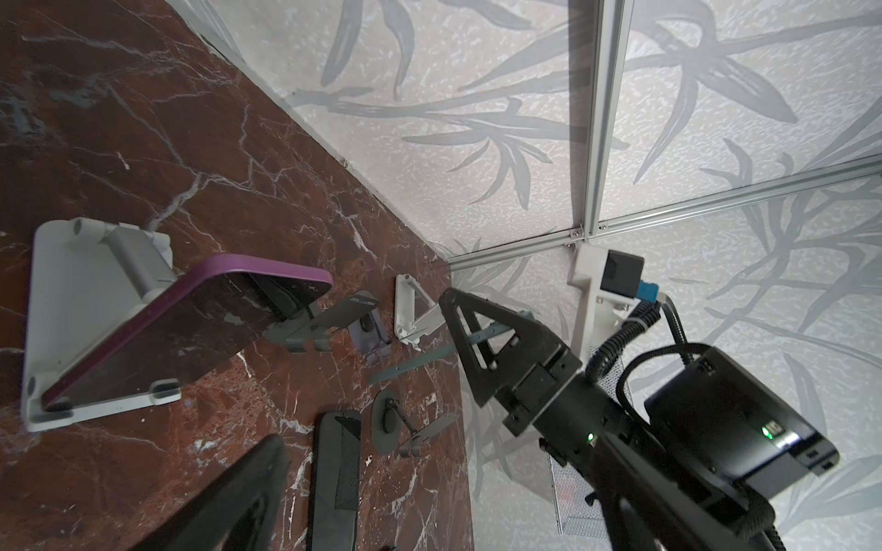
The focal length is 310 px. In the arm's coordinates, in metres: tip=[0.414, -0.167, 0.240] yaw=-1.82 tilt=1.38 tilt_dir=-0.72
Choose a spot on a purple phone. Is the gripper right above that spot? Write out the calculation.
Purple phone: at (216, 311)
Spot straight below the gripper: (46, 477)
Offset right in the picture ≈ -0.019 m, after correcting for the viewing angle (in raw pixels, the point is right of the landing spot)
Offset up in the picture ≈ 0.058 m
Picture right, in the arm's axes = (cos(yaw), sin(yaw)) = (cos(-1.82), sin(-1.82)) = (-0.247, -0.969)
Picture up, in the arm's axes = (-sin(yaw), cos(yaw)) = (0.969, -0.247)
Move = offset right * picture right + offset up * picture up = -0.019 * (-0.247, -0.969) + 0.058 * (0.969, -0.247) = (0.061, 0.004) m
Target = tip + move = (0.414, -0.167) + (0.061, 0.004) = (0.475, -0.163) m
Length of the move = sqrt(0.061^2 + 0.004^2) = 0.061 m
Lined up (within 0.02 m)? 0.061 >= 0.02, so no
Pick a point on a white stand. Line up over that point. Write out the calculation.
White stand: at (102, 267)
Spot straight below the gripper: (46, 477)
Offset right in the picture ≈ -0.033 m, after correcting for the viewing angle (in raw pixels, the point is right of the landing spot)
Offset up in the picture ≈ 0.104 m
Picture right, in the arm's axes = (cos(yaw), sin(yaw)) = (cos(-1.82), sin(-1.82)) = (-0.247, -0.969)
Picture up, in the arm's axes = (-sin(yaw), cos(yaw)) = (0.969, -0.247)
Move = offset right * picture right + offset up * picture up = -0.033 * (-0.247, -0.969) + 0.104 * (0.969, -0.247) = (0.109, 0.006) m
Target = tip + move = (0.414, -0.167) + (0.109, 0.006) = (0.523, -0.161) m
Length of the move = sqrt(0.109^2 + 0.006^2) = 0.109 m
Lined up to begin with (within 0.02 m)? 0.109 >= 0.02, so no
